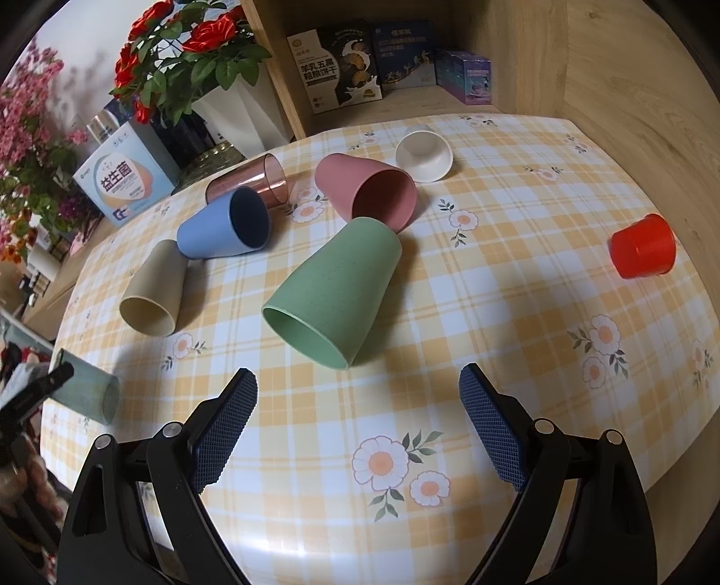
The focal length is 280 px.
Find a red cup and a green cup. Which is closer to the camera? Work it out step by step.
Red cup: pixel (263, 173), depth ≈ 28.2 cm
Green cup: pixel (323, 311), depth ≈ 16.3 cm
Compare the depths: 16.3 < 28.2
Closer: green cup
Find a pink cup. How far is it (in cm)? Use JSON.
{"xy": [346, 186], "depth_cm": 23.3}
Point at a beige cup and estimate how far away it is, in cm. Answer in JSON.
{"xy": [153, 293], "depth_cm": 22.8}
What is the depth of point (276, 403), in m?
0.206
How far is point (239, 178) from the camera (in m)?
0.292
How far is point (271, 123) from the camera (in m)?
0.426
